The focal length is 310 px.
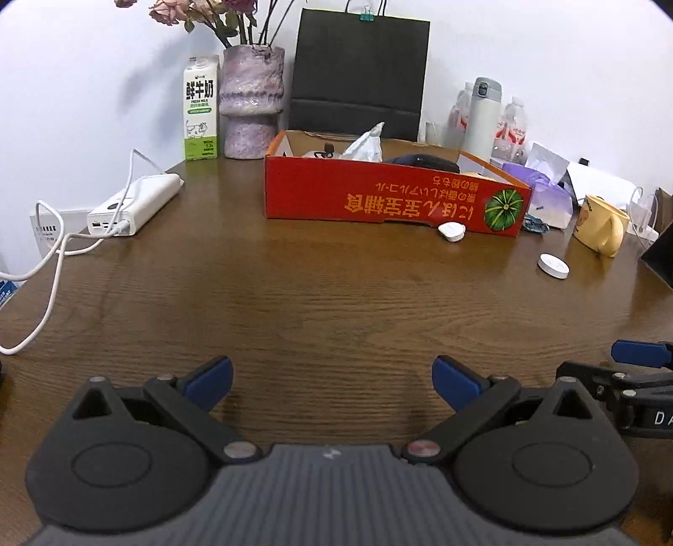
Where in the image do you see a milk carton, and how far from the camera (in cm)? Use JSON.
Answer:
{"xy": [200, 107], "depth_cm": 53.2}

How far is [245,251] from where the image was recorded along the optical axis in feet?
0.91

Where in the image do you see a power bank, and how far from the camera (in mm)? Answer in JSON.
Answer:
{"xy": [134, 204], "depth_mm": 288}

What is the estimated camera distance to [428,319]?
0.22 meters

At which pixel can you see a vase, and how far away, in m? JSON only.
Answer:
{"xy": [250, 100], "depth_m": 0.512}

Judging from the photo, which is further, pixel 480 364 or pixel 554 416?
pixel 480 364

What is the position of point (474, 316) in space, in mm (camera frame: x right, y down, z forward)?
(108, 27, 223)

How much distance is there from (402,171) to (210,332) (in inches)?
9.60

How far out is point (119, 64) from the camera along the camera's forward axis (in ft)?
1.71

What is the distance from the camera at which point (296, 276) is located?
0.818 feet

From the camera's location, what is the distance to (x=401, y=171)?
310 mm

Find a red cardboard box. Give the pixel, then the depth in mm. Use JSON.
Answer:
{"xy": [390, 197], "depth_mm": 327}

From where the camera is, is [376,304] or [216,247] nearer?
[376,304]

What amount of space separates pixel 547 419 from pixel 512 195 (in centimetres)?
34.8

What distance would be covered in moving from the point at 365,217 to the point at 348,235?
1.53 inches

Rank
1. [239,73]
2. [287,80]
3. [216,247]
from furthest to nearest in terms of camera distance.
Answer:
1. [287,80]
2. [239,73]
3. [216,247]

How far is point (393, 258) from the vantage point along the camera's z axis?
0.29 meters

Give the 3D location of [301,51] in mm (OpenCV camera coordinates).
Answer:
(-61, -436, 477)

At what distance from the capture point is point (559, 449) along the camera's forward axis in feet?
0.16

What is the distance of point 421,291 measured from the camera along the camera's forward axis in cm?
24.6

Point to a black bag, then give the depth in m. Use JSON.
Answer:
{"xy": [360, 71], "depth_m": 0.500}

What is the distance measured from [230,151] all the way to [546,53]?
0.83 m

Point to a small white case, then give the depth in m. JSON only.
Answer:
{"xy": [451, 231], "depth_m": 0.329}
